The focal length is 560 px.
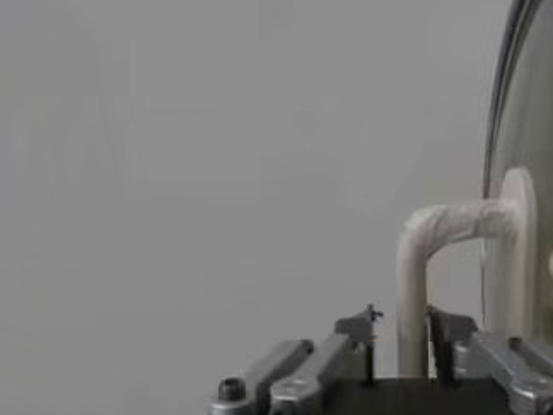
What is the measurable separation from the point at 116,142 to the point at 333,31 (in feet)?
0.711

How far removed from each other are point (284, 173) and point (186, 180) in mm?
87

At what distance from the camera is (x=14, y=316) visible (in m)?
0.550

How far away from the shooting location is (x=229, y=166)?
1.692ft

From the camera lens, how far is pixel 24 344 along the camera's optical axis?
21.64 inches

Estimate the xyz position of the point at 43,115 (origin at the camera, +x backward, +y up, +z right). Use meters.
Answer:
(-0.535, 0.082, -0.203)

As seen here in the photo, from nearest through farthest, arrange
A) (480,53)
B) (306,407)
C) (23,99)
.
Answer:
(306,407) < (480,53) < (23,99)

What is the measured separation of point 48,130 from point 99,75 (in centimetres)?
6.7

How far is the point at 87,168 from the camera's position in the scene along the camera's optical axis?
53.3 centimetres

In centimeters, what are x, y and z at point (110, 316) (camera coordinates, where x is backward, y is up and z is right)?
(-53.8, -9.8, -14.6)

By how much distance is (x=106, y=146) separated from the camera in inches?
20.83

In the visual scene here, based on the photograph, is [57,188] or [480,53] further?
[57,188]

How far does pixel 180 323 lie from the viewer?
1.739 feet

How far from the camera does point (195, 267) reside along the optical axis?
1.724 ft

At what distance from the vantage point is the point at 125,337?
0.537 m

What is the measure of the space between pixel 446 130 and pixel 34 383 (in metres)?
0.436

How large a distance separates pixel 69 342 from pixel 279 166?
0.810ft

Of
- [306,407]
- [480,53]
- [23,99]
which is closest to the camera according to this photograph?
[306,407]

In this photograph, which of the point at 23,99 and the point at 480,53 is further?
the point at 23,99

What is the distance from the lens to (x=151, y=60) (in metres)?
0.518

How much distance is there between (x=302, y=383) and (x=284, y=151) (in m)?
0.360

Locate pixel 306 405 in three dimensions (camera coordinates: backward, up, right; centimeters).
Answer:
(-15.6, -5.4, 0.9)

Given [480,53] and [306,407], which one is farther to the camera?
[480,53]
